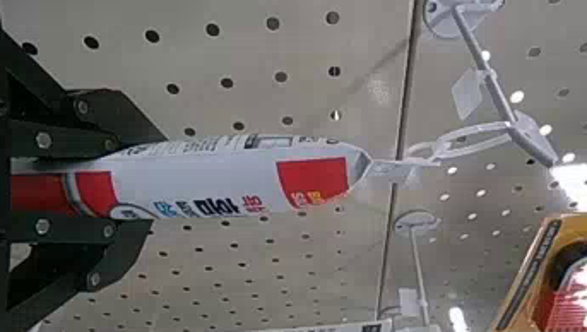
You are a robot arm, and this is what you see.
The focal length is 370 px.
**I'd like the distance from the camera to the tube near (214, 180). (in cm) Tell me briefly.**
10.5 cm from the camera.

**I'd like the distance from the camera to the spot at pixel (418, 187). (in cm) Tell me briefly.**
26.9 cm from the camera.

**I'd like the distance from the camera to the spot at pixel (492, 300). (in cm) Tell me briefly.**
41.3 cm from the camera.

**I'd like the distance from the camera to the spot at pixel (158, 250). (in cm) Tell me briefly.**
30.2 cm from the camera.

